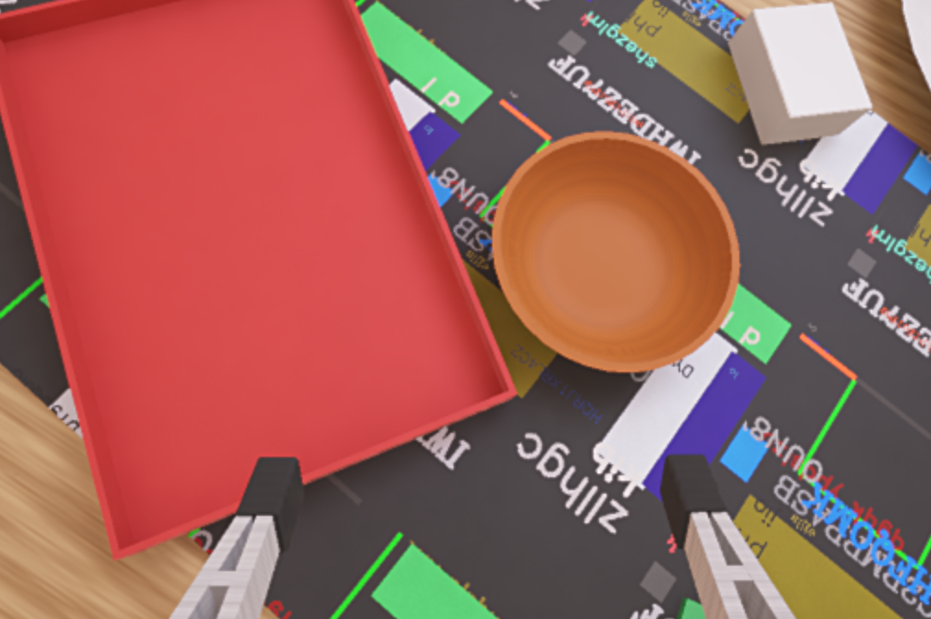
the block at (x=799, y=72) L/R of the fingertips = right
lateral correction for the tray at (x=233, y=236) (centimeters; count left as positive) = +9.4
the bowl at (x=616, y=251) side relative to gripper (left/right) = right
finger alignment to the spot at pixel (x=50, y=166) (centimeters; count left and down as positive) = [+16.2, -1.8]
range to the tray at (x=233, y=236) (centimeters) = 25.6
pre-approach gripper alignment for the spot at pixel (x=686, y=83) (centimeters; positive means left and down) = [-9.2, -3.4]
